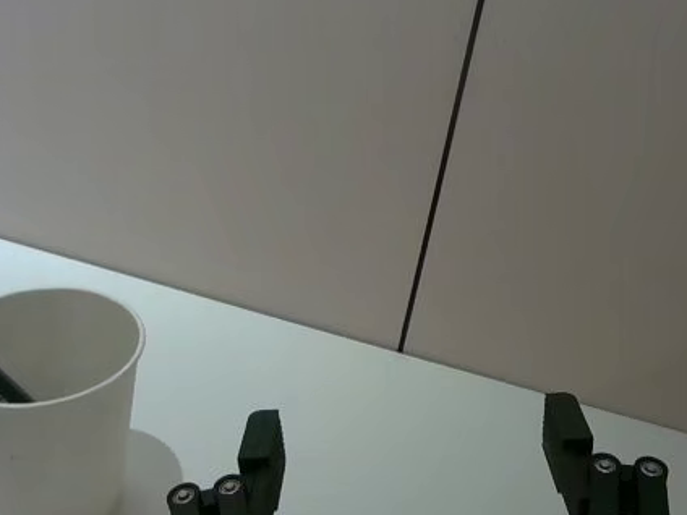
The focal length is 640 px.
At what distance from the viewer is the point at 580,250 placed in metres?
0.439

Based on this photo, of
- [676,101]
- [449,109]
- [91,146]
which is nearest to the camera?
[676,101]

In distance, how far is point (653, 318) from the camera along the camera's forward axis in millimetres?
446

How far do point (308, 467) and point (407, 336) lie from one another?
0.471 feet

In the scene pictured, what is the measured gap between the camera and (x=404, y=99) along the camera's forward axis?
42.7 cm

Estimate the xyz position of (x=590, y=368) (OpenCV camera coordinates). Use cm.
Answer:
(19.1, 8.6, 48.2)

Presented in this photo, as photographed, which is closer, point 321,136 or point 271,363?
point 321,136

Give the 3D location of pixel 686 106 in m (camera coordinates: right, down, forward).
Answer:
(0.211, -0.094, 0.373)

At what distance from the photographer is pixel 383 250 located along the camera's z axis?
0.486 metres

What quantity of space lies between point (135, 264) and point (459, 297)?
0.278m

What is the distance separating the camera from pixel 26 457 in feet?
0.954

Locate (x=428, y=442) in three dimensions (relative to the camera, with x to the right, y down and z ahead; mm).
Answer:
(60, 130, 448)

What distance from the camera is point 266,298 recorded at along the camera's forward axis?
54.0cm

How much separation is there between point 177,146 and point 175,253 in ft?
0.315

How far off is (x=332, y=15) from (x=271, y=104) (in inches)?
3.11

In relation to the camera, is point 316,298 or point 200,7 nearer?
point 200,7

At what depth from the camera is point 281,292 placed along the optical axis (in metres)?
0.533

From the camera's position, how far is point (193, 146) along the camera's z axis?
493 millimetres

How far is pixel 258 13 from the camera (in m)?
0.429

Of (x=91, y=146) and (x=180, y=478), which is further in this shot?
(x=91, y=146)

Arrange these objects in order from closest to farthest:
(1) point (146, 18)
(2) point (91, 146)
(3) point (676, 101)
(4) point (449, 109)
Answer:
(3) point (676, 101)
(4) point (449, 109)
(1) point (146, 18)
(2) point (91, 146)

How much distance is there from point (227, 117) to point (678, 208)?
1.053ft

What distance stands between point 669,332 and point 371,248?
0.748 feet
